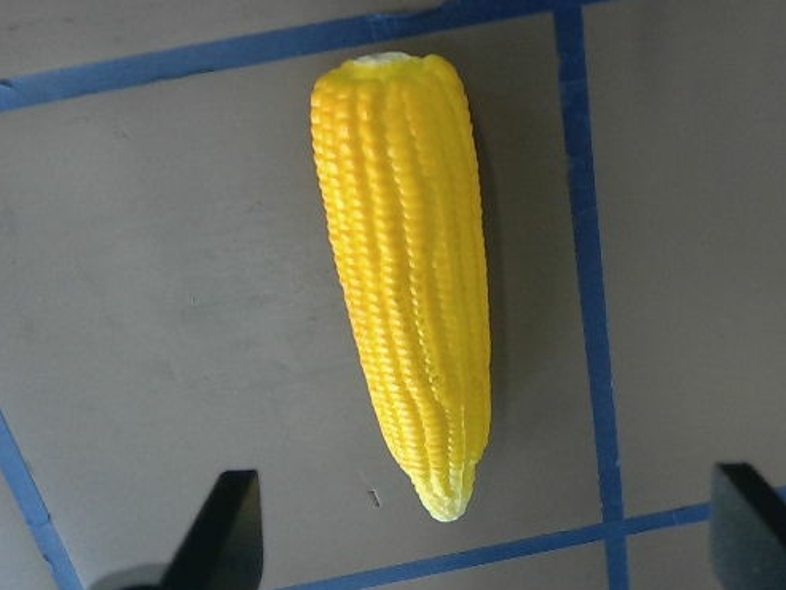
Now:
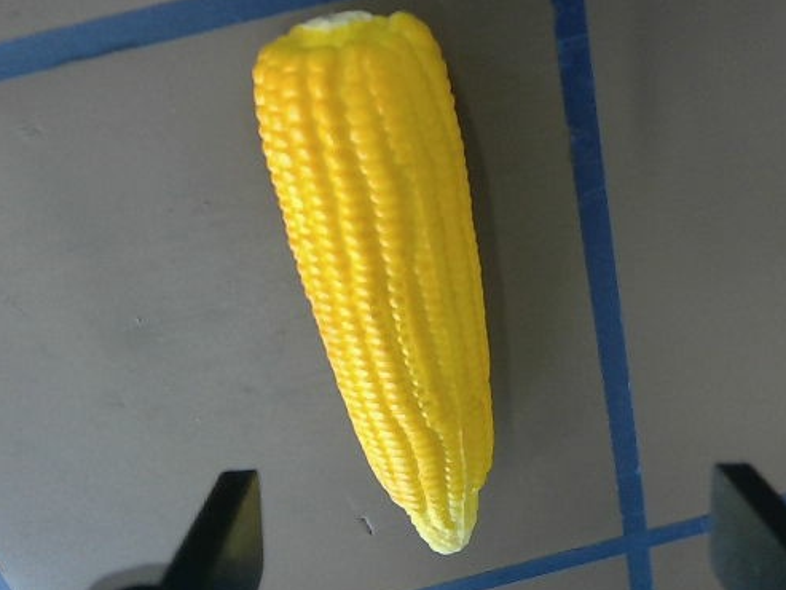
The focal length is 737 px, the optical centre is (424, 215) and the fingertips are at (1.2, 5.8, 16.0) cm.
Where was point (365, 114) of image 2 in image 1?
[401, 134]
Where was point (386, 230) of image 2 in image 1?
[411, 230]
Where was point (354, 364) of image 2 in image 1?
[377, 342]
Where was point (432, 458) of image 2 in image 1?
[438, 428]
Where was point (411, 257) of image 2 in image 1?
[430, 253]
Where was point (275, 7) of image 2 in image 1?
[329, 44]
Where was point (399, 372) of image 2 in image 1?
[414, 350]
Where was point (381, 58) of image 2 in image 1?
[416, 91]
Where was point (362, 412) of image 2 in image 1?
[380, 385]
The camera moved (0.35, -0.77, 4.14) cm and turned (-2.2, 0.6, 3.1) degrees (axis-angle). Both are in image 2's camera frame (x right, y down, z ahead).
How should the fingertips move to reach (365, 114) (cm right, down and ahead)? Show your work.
Same point in image 1: (401, 134)
Lens distortion: small
Without the rotation = (401, 134) rotated by (2.2, -0.6, -3.1) degrees = (388, 107)
Parallax in x = 388 - 365 = 23 px
Pixels from centre = 388 - 424 = -36 px
Depth = (focal length * move right - pixels from centre * move ahead) / parallax = (737 * 0.35 - (-36) * 4.14) / 23 = (257.95 - (-149.04)) / 23 = 406.99 / 23 = 17.7 cm
Right of the camera = (x - centre x) * depth / focal length = (365 - 424) * 17.7 / 737 = -1.4 cm
Down from the camera = (y - centre y) * depth / focal length = (114 - 215) * 17.7 / 737 = -2.4 cm
From the fingertips = (right, down, depth) - fingertips = (-1.4, -2.4, 17.7) - (1.2, 5.8, 16.0) = (-2.6, -8.2, 1.7) cm
Between the fingers? no
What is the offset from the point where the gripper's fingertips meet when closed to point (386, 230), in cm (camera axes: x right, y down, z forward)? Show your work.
Same point in image 1: (411, 230)
Lens distortion: small
Without the rotation = (411, 230) rotated by (2.2, -0.6, -3.1) degrees = (403, 203)
Parallax in y = 203 - 230 = -27 px
Pixels from centre = 203 - 215 = -12 px
Depth = (focal length * move down - pixels from centre * move ahead) / parallax = (737 * (-0.77) - (-12) * 4.14) / (-27) = (-567.49 - (-49.68)) / (-27) = -517.81 / (-27) = 19.2 cm
Right of the camera = (x - centre x) * depth / focal length = (386 - 424) * 19.2 / 737 = -1.0 cm
Down from the camera = (y - centre y) * depth / focal length = (230 - 215) * 19.2 / 737 = 0.4 cm
From the fingertips = (right, down, depth) - fingertips = (-1.0, 0.4, 19.2) - (1.2, 5.8, 16.0) = (-2.2, -5.4, 3.2) cm
Between the fingers? no
